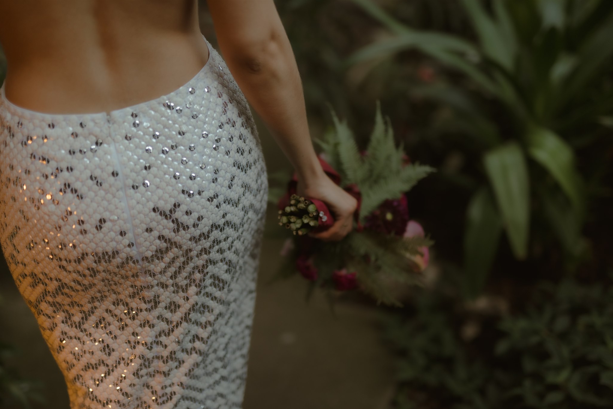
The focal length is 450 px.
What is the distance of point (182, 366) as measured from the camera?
0.81 m

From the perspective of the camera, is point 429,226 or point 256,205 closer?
point 256,205

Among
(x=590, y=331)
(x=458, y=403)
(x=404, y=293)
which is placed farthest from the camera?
(x=404, y=293)

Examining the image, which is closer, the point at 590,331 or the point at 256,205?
the point at 256,205

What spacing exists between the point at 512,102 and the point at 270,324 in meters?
1.43

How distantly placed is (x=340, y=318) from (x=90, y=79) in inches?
67.2

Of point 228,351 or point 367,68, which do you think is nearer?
point 228,351

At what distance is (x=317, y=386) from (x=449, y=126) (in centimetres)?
130

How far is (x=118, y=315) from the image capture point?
0.73 m

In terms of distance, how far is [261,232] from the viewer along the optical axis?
92 cm

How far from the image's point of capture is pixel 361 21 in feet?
9.86

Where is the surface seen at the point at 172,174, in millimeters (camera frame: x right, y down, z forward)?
(-197, -44, 668)

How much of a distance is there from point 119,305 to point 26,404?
2.82 feet

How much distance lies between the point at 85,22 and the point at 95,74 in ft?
0.22

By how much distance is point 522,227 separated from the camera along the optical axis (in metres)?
1.61

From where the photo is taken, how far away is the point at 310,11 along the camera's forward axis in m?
2.24

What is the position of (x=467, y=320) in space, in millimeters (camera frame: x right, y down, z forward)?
(696, 500, 1955)

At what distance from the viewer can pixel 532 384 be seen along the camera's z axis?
1.45 metres

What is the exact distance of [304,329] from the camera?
6.77 feet

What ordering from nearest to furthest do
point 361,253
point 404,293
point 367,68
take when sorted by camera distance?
point 361,253, point 404,293, point 367,68

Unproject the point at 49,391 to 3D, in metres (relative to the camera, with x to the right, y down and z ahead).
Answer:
(-1.01, 0.73, 1.77)

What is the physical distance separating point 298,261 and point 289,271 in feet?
0.30

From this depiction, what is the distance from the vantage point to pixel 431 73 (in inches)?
96.9
